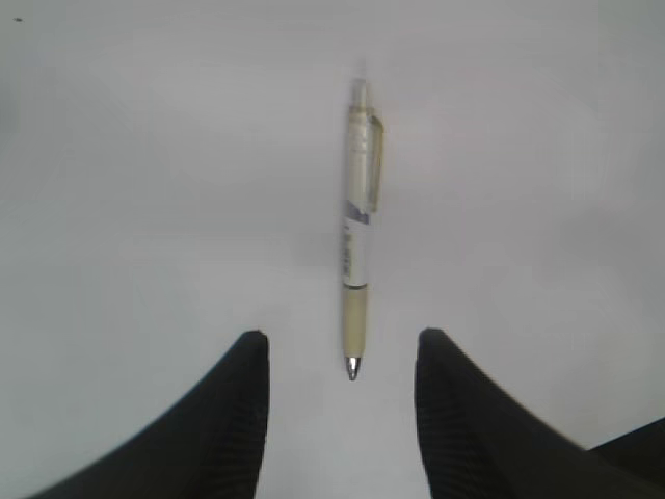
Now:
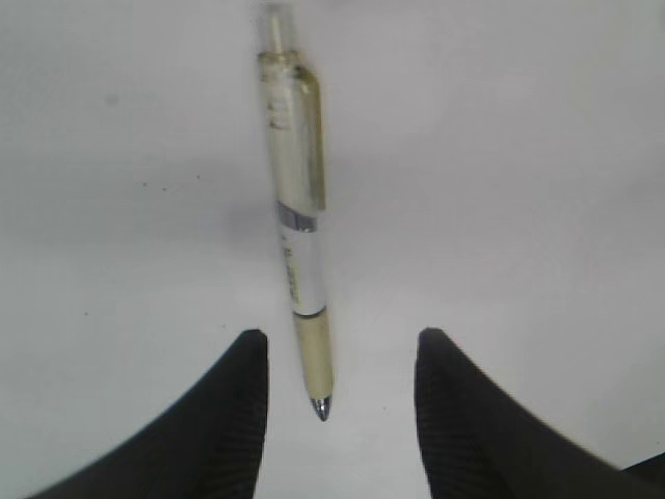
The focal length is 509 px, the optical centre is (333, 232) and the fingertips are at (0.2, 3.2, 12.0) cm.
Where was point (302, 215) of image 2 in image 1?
[362, 212]
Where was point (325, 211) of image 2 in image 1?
[376, 214]
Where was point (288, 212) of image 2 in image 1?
[352, 208]
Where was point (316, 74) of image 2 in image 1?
[382, 123]
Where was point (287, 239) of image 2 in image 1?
[348, 228]
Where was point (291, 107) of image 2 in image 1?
[367, 140]
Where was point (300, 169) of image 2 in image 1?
[366, 181]
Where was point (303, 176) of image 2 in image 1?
[367, 185]
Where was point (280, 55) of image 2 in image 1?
[364, 108]
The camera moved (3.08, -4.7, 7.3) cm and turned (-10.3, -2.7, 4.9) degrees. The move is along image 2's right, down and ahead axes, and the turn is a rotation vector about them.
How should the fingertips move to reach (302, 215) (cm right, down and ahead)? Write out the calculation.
Same point in image 1: (362, 212)
Lens distortion: small
Corrected for the turn = (362, 212) rotated by (10.3, 2.7, -4.9) degrees = (381, 115)
Disparity in y = 115 - 215 = -100 px
Pixels from centre = 115 - 232 = -117 px
Depth = (focal length · move down - pixels from centre · move ahead) / disparity = (509 · (-4.7) - (-117) · 7.3) / (-100) = (-2392.3 - (-854.1)) / (-100) = -1538.2 / (-100) = 15.4 cm
Right of the camera = (x - centre x) · depth / focal length = (302 - 333) · 15.4 / 509 = -0.9 cm
Down from the camera = (y - centre y) · depth / focal length = (215 - 232) · 15.4 / 509 = -0.5 cm
Offset = (right, down, depth) - fingertips = (-0.9, -0.5, 15.4) - (0.2, 3.2, 12.0) = (-1.1, -3.7, 3.4) cm
Would closing now pinch that exact spot? no
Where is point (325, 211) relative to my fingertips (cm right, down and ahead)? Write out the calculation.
Same point in image 1: (376, 214)
Lens distortion: small
Corrected for the turn = (376, 214) rotated by (10.3, 2.7, -4.9) degrees = (396, 116)
Disparity in y = 116 - 211 = -95 px
Pixels from centre = 116 - 232 = -116 px
Depth = (focal length · move down - pixels from centre · move ahead) / disparity = (509 · (-4.7) - (-116) · 7.3) / (-95) = (-2392.3 - (-846.8)) / (-95) = -1545.5 / (-95) = 16.3 cm
Right of the camera = (x - centre x) · depth / focal length = (325 - 333) · 16.3 / 509 = -0.3 cm
Down from the camera = (y - centre y) · depth / focal length = (211 - 232) · 16.3 / 509 = -0.7 cm
Offset = (right, down, depth) - fingertips = (-0.3, -0.7, 16.3) - (0.2, 3.2, 12.0) = (-0.5, -3.9, 4.3) cm
Would closing now pinch that exact spot? no
